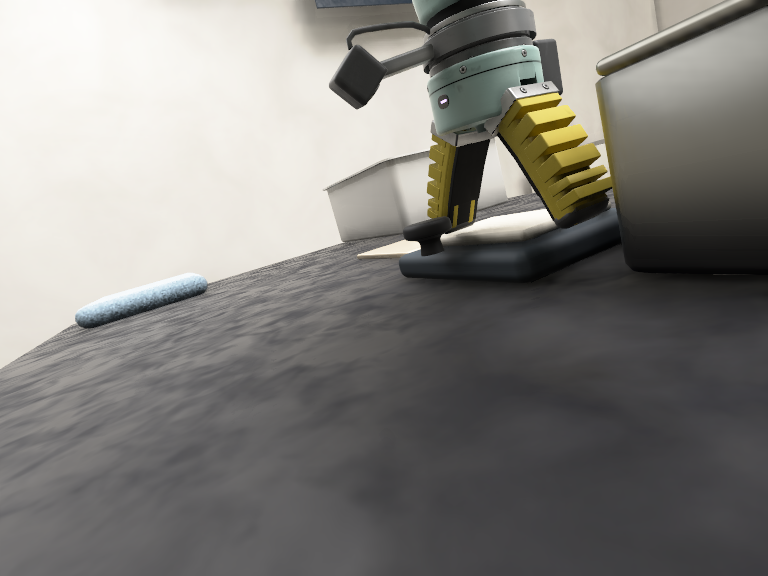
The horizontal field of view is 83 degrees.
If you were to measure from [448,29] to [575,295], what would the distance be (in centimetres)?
16.2

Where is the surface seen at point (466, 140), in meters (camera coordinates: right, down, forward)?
(0.055, -0.099, 0.290)

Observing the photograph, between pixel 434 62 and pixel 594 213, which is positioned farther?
pixel 434 62

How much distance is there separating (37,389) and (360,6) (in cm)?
197.0

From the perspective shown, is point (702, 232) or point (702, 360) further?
point (702, 232)

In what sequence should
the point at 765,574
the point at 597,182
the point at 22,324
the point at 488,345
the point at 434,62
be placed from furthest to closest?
the point at 22,324
the point at 434,62
the point at 597,182
the point at 488,345
the point at 765,574

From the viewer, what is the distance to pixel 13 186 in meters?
1.50

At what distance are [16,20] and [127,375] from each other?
185.5cm

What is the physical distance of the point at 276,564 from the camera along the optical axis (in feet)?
0.31

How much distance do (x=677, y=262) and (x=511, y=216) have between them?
184 mm

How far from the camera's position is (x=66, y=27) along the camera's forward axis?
154.2cm

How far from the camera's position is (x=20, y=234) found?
59.49 inches

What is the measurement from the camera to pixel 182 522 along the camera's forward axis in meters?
0.12

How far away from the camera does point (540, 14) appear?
2526 millimetres

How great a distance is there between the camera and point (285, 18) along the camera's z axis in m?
1.88

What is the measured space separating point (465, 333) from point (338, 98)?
2021 millimetres

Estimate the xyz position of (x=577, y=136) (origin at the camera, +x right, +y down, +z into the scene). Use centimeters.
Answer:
(10.8, -8.5, 24.3)

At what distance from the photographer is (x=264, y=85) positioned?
185.3cm

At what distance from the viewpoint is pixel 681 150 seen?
18.7 cm

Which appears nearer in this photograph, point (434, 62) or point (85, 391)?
point (434, 62)

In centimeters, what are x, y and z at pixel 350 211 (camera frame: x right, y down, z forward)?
(-8.8, -20.1, 113.8)

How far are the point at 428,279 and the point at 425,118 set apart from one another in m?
2.04

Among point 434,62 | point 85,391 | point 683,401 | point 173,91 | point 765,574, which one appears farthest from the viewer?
point 173,91
